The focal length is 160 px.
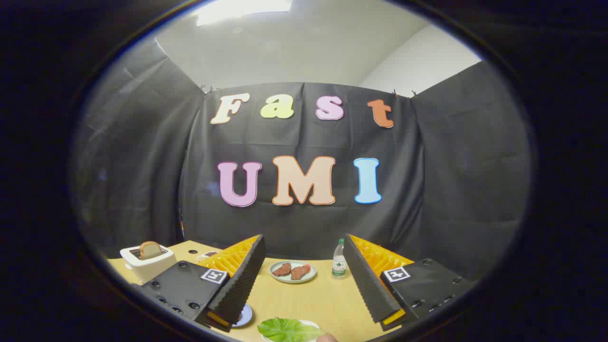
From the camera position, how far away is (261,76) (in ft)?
5.76

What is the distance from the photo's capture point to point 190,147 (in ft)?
2.89

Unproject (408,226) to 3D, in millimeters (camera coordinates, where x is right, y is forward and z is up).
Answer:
(655, 813, -367)

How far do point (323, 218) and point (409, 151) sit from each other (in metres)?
0.75

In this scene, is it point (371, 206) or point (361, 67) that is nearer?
point (371, 206)

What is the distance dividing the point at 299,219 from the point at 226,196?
0.48m

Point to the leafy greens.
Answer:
(289, 329)

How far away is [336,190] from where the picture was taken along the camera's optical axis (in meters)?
0.87

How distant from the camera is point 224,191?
873 millimetres

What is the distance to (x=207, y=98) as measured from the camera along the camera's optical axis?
96.8 cm

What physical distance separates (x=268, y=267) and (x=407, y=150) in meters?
1.14

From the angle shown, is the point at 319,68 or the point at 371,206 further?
the point at 319,68

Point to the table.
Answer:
(308,299)

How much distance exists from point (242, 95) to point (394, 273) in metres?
1.34

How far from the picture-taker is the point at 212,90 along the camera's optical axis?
3.253 ft

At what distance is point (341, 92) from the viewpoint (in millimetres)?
974

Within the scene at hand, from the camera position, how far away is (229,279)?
64 mm

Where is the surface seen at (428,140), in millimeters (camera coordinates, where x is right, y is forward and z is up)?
(867, 847, 306)

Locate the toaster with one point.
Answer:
(147, 264)
